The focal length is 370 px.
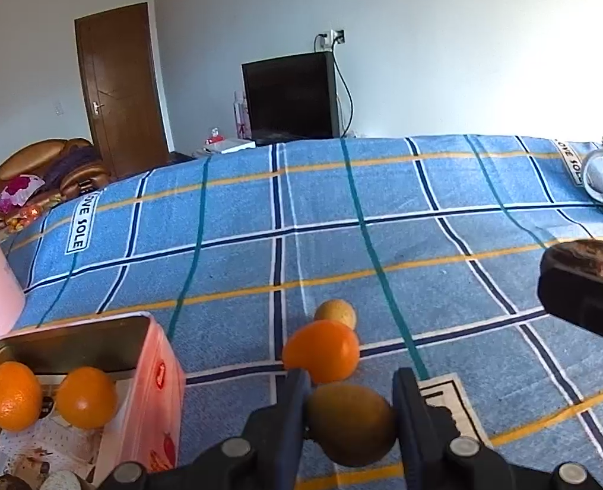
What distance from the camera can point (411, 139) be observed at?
401 mm

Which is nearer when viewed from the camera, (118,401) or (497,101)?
(118,401)

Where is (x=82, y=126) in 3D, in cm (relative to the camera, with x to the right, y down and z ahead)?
(-249.7, -139.4, 341.7)

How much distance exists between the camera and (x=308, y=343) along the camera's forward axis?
180 millimetres

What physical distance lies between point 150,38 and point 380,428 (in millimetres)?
4709

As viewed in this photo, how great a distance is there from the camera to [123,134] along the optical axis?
3810 mm

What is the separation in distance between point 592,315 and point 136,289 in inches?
12.53

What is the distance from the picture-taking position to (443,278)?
254 mm

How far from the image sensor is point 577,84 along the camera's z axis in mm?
810

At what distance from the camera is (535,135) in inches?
39.72

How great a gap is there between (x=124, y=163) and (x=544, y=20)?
4254 mm

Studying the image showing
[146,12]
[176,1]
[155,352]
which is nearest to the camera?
[155,352]

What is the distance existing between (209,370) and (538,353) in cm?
19.9

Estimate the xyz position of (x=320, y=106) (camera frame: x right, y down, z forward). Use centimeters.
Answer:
(7.1, -63.7, 158.1)

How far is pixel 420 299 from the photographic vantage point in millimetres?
237

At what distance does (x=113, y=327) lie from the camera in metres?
0.189

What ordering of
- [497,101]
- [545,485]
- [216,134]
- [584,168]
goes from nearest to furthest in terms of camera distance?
[545,485] < [584,168] < [497,101] < [216,134]

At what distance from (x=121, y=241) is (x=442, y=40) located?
130.8cm

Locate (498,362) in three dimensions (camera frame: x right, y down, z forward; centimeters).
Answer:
(11.1, 6.5, 17.5)

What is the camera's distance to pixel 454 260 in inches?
10.67

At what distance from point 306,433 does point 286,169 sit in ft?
1.032

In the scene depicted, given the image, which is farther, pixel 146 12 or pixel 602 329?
pixel 146 12

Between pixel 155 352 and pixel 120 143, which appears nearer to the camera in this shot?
pixel 155 352
